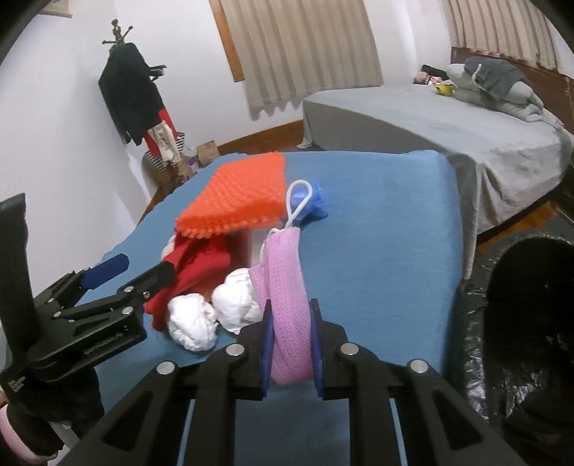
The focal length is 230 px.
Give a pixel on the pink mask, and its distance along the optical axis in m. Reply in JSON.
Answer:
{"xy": [289, 291], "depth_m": 0.101}

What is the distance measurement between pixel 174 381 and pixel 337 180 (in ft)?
1.159

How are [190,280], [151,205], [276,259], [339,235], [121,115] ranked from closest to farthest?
[276,259]
[190,280]
[339,235]
[121,115]
[151,205]

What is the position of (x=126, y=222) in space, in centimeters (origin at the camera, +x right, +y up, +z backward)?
(-105.6, 8.5, -123.8)

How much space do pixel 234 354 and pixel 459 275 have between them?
0.224 meters

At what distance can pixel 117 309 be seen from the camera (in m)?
0.097

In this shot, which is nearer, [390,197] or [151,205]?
[390,197]

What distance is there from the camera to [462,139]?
0.537 metres

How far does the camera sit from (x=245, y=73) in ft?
6.231

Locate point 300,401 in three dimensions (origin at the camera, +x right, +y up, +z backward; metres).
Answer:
(0.009, -0.123, -0.136)

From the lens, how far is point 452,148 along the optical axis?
1.747 feet

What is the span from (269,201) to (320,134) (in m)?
1.788

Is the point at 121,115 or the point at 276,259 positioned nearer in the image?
the point at 276,259

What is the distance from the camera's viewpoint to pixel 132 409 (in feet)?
0.130

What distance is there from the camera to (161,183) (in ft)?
6.002

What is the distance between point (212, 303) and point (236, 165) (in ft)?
0.567

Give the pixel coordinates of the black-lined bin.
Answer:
(533,328)

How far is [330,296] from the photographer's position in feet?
0.666

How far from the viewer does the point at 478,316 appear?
12.2 centimetres
